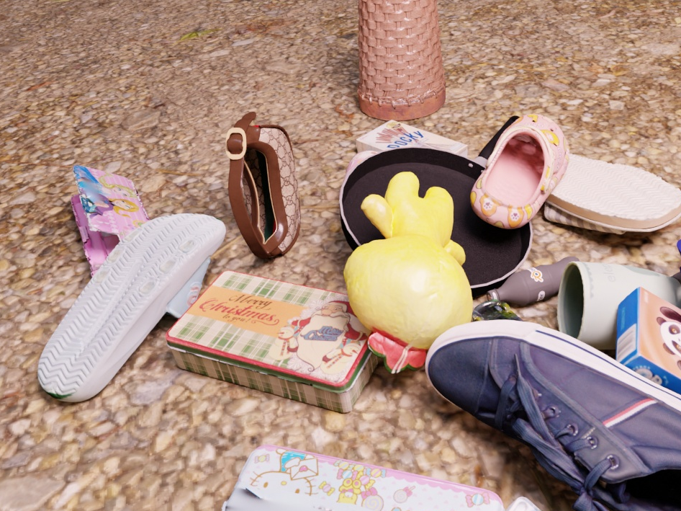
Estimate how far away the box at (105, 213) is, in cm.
82.6
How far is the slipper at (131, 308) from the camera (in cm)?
70.1
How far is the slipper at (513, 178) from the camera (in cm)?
78.0
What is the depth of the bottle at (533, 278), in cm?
70.7
